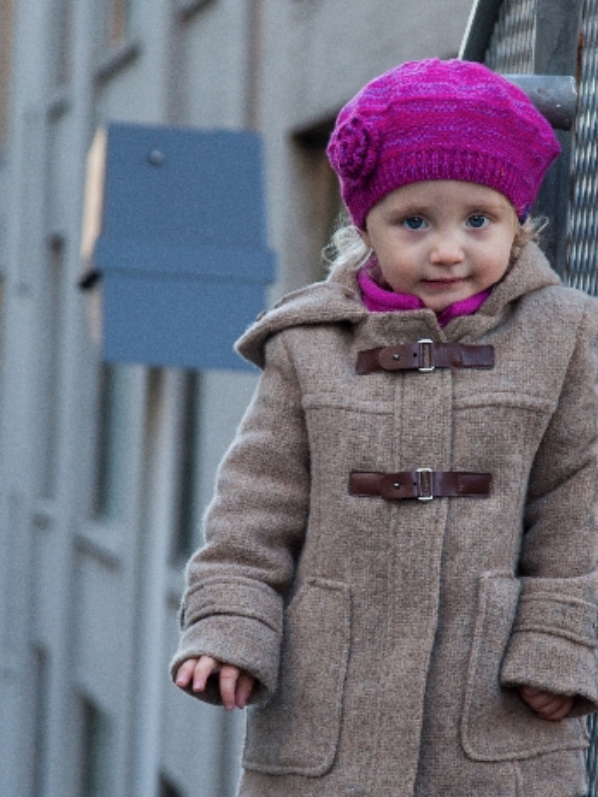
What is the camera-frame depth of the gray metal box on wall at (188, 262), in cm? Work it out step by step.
Edge pixels: (173, 126), (173, 368)
Real size across the view ≈ 33.3 cm
Size in pixels = 368 − 126 = 242 px
Focal length ≈ 5560 px
Distance from the camera = focal length × real size ÷ size in pixels = 5560 × 33.3 ÷ 242 = 765.1 cm
